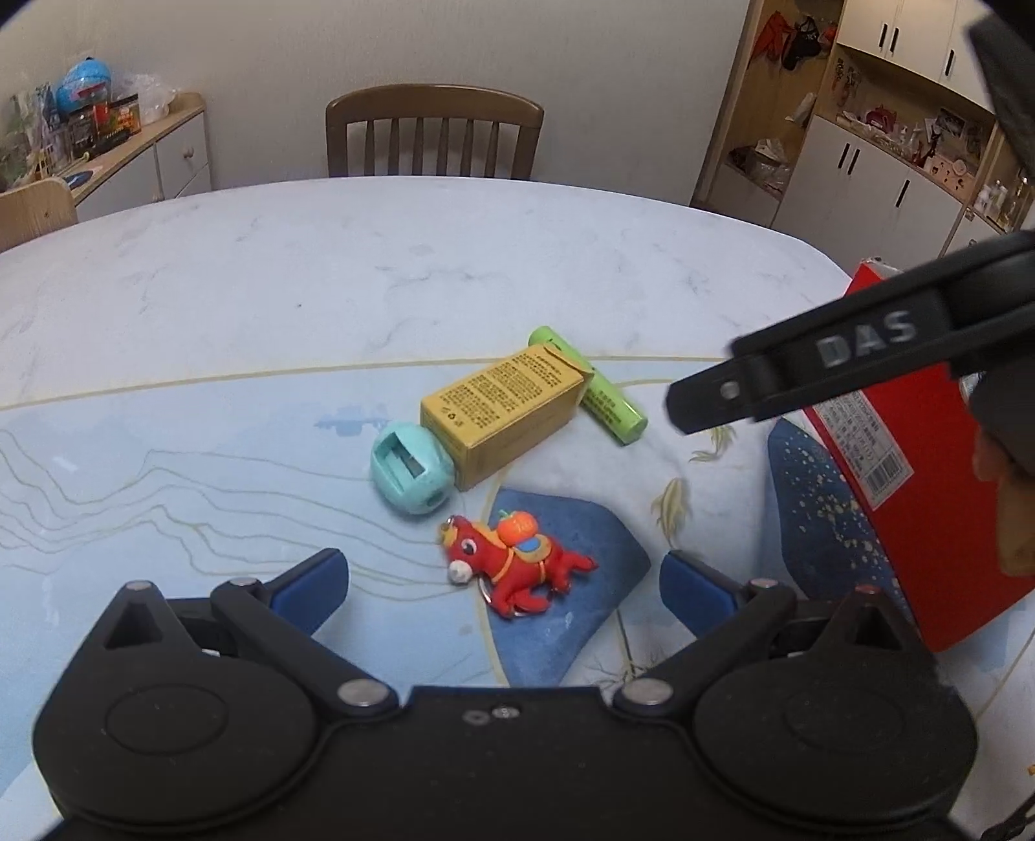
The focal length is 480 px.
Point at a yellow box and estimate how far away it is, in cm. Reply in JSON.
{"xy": [486, 418], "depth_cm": 19.3}
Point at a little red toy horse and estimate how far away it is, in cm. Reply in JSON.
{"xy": [537, 561], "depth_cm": 17.2}
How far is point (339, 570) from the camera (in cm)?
13.6
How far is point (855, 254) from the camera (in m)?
1.713
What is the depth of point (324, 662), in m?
0.065
